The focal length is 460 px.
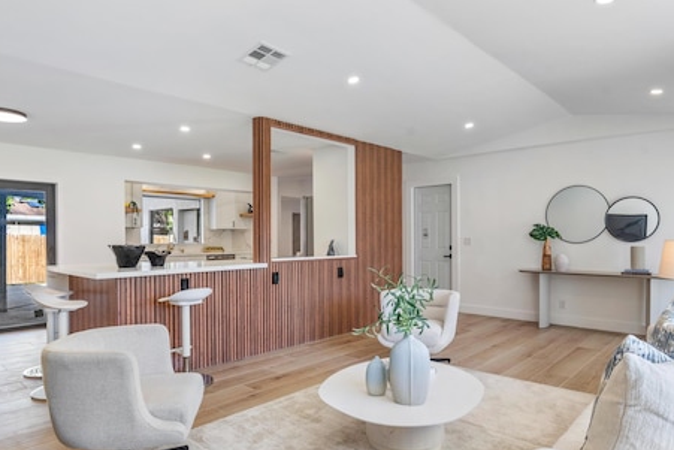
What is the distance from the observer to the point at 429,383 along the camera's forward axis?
248 centimetres

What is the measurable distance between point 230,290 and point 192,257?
3.67m

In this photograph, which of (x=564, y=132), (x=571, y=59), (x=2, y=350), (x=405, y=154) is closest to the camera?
(x=571, y=59)

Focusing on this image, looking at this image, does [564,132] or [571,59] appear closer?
[571,59]

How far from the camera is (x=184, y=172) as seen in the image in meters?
7.54

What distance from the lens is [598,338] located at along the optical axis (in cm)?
548

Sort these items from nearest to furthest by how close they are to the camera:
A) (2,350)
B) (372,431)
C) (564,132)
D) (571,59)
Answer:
(372,431) → (571,59) → (2,350) → (564,132)

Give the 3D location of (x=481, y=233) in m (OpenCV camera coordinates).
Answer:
(2.22, 0.15, 7.02)

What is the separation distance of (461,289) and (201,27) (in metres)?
5.52

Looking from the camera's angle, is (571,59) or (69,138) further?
(69,138)

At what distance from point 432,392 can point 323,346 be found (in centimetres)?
262

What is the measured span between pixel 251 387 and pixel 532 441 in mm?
2104

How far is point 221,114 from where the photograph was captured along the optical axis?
469cm

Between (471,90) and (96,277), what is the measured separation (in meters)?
4.01

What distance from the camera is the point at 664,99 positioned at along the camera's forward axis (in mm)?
4804

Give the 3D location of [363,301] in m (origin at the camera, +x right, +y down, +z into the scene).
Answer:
(0.36, 1.03, 6.09)

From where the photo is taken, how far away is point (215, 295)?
4417 mm

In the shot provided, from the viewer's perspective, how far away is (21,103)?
13.8 feet

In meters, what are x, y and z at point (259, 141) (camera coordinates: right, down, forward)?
(-0.82, -0.87, 4.80)

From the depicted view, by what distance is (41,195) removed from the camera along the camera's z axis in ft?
19.9

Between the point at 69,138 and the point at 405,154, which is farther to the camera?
the point at 405,154

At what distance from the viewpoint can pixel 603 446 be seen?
119cm

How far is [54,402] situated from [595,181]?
6.26 m
